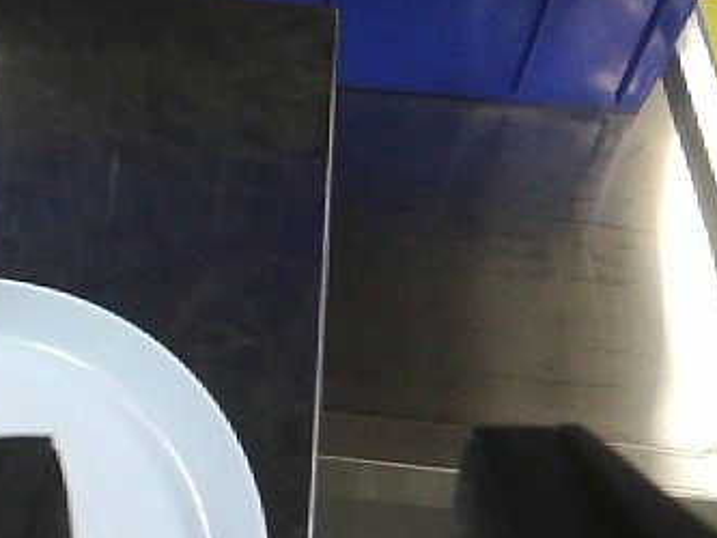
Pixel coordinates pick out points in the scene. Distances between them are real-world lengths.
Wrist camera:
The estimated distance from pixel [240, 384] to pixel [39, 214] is 3.9 in.
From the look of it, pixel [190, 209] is 15.0 in from the camera.
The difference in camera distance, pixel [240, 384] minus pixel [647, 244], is -26.5 in.
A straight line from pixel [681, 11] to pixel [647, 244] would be 8.7 in long.
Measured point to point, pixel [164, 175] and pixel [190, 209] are 0.8 in apart.
